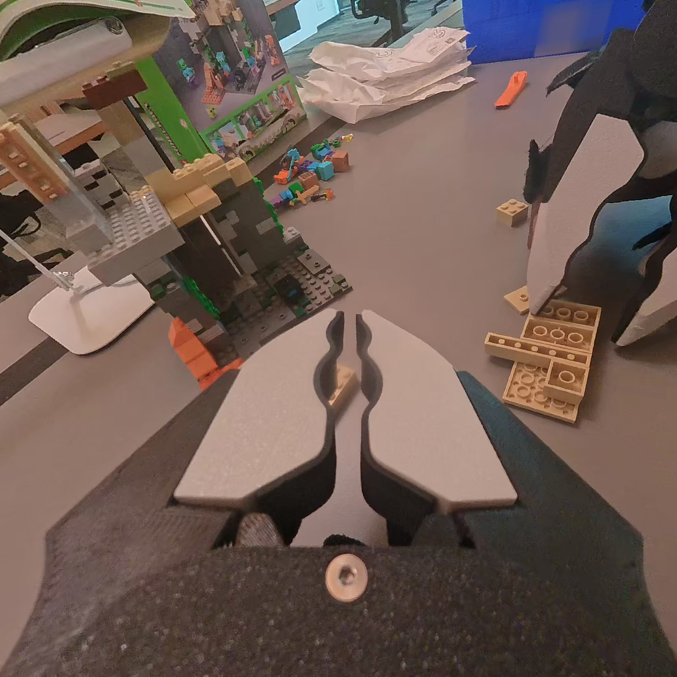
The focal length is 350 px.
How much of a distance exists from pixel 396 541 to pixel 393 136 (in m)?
0.433

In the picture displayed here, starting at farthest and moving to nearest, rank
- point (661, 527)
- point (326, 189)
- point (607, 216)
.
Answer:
point (326, 189)
point (607, 216)
point (661, 527)

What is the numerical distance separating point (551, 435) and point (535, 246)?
0.307 feet

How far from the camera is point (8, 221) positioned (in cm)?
138.4

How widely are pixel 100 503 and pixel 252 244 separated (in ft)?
0.835

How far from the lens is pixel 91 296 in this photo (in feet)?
1.204

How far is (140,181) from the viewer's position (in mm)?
2523

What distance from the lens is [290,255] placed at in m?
0.311

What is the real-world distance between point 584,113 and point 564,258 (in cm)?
6.4

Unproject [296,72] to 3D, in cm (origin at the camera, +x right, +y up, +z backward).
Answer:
(-45.1, 288.5, -378.7)

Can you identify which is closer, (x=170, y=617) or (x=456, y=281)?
(x=170, y=617)

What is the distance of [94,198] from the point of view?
0.737ft

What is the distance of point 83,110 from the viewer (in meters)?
1.543

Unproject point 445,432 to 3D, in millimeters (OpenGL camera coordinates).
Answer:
(24, -21, -76)

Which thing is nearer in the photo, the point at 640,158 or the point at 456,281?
the point at 640,158

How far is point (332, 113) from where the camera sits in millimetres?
496

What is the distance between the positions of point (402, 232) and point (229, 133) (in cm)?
32.6

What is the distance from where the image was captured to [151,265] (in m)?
0.203

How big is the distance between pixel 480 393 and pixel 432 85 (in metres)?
0.526

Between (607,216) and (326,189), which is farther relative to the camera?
(326,189)

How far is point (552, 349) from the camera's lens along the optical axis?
0.169 meters

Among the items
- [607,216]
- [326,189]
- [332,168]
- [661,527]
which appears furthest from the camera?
[332,168]

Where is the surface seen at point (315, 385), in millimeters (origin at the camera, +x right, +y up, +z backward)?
(-6, -12, -90)
